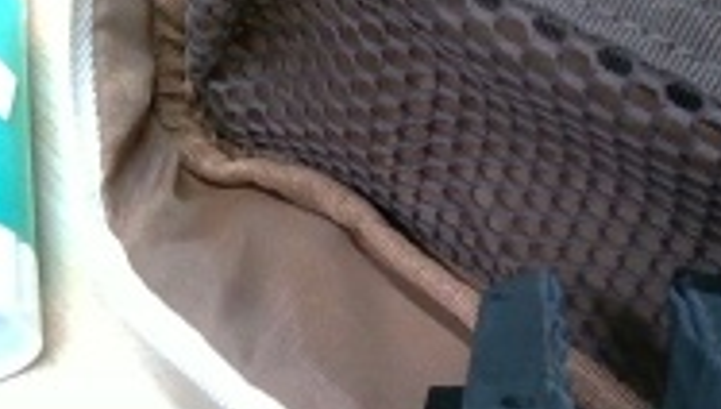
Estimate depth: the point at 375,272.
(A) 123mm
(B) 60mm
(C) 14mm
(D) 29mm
(A) 123mm
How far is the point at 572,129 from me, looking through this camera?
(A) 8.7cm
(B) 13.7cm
(A) 8.7cm
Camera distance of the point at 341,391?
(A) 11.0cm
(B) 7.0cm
(A) 11.0cm
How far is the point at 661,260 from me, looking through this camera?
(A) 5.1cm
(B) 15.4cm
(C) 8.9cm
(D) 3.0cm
(C) 8.9cm
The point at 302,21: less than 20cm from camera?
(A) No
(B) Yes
(B) Yes
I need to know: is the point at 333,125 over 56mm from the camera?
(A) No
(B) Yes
(B) Yes
